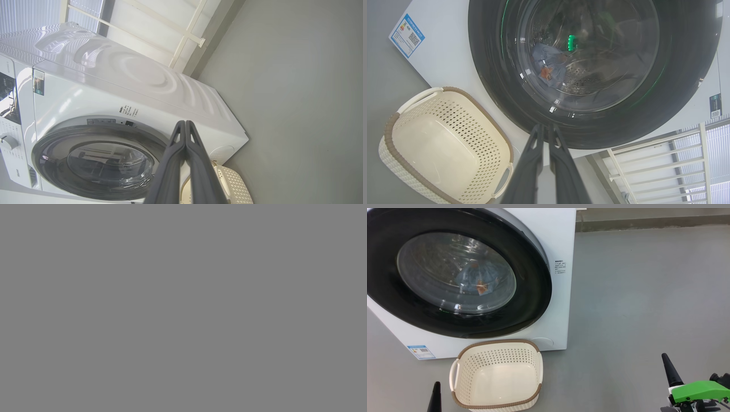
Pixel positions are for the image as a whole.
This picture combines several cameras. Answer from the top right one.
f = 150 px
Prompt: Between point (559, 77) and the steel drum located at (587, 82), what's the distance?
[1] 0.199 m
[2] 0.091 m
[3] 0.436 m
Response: 2

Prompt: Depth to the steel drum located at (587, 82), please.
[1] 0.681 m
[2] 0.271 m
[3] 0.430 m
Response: 3

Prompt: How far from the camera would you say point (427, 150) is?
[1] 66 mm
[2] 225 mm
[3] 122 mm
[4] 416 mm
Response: 4

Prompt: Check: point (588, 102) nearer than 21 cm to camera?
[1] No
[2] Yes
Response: 1

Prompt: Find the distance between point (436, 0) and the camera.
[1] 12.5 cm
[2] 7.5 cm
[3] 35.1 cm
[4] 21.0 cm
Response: 3

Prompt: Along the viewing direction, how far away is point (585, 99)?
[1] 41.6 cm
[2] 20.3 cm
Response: 1

